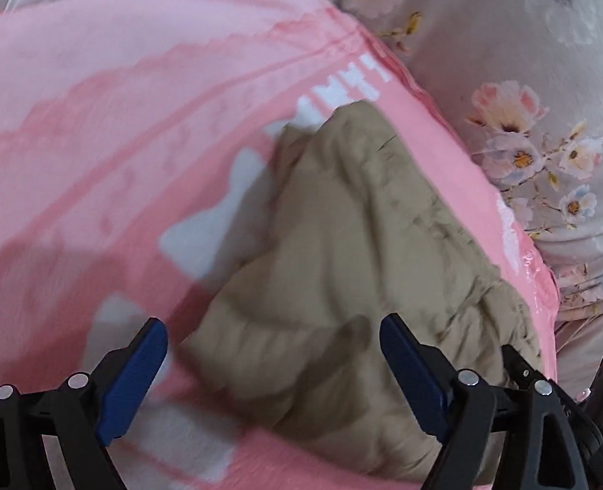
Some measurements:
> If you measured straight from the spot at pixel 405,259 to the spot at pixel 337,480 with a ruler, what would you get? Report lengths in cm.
16
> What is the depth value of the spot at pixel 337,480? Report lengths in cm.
16
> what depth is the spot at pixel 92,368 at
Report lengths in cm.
10
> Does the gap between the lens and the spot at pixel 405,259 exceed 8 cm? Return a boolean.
true
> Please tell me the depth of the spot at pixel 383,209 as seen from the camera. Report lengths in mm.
180
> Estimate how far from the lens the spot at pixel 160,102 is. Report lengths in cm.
21
